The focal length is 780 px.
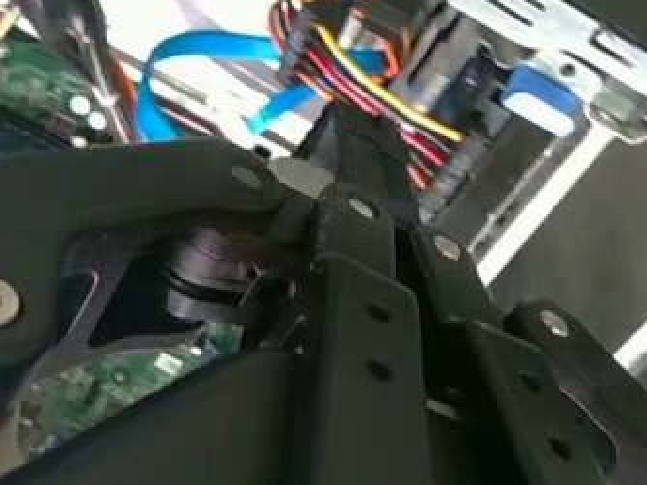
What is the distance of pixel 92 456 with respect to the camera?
69mm

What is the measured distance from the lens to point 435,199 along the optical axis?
201 mm

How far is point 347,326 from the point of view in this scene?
90 millimetres

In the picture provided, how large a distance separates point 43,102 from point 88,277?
0.903ft

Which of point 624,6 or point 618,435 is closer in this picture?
point 618,435

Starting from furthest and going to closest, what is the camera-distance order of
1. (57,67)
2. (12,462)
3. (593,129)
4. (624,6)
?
(57,67)
(593,129)
(624,6)
(12,462)

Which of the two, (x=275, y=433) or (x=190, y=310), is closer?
(x=275, y=433)

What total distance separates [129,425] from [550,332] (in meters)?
0.072

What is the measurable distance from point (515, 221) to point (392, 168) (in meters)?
0.061

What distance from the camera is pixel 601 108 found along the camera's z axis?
0.596 feet

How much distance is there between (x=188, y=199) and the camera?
0.104m

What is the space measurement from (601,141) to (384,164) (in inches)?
2.59

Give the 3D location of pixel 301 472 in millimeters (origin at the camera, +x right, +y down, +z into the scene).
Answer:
(-2, 21, 71)

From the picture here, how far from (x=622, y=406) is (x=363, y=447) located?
5.4cm

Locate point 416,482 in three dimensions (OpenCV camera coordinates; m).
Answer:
(0.009, 0.022, 0.074)

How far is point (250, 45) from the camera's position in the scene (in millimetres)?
217

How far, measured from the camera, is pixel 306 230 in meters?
0.121

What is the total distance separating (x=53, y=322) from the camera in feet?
0.250

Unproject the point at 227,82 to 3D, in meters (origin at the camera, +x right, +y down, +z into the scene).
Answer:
(-0.045, -0.074, 0.355)

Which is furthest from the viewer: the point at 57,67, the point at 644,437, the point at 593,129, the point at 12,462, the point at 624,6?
the point at 57,67

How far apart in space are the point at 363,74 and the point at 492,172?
4.2 centimetres

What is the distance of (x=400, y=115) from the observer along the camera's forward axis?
7.34 inches

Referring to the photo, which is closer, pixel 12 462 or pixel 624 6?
pixel 12 462
